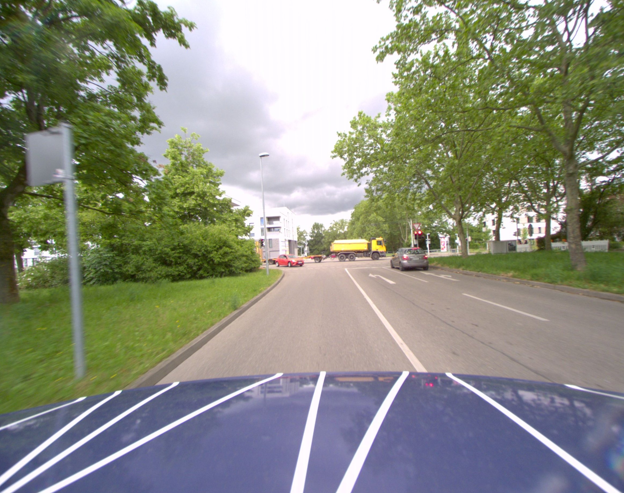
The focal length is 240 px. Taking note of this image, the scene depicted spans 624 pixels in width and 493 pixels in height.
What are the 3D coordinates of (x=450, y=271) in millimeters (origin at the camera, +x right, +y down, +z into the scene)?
(8453, 1519, 14429)

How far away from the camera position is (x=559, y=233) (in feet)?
84.2

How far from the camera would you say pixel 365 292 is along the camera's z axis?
9.30 m

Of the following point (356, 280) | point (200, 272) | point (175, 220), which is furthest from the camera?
point (200, 272)

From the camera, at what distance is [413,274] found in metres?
14.8

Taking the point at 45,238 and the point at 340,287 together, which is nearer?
the point at 340,287

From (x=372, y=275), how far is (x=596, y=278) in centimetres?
972

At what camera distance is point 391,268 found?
1879cm

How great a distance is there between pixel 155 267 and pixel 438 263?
60.2 ft

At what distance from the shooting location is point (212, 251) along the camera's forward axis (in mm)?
14865

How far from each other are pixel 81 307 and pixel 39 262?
557 inches

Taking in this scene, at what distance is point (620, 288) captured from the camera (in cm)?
623

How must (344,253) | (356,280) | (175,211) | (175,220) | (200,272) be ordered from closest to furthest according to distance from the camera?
(175,220), (356,280), (200,272), (175,211), (344,253)

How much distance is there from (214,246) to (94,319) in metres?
9.09

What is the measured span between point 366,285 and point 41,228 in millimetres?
20182

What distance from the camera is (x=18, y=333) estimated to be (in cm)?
521

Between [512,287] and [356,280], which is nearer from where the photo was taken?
[512,287]

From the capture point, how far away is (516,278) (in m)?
9.33

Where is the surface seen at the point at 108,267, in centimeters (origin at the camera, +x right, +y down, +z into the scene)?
(-1141, 120, 1440)

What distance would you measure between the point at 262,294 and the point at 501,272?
10.8 m

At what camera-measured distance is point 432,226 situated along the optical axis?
68580mm

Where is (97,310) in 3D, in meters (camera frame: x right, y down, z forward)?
(-5.77, 1.73, 6.90)

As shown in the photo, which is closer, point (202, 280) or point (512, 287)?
point (512, 287)
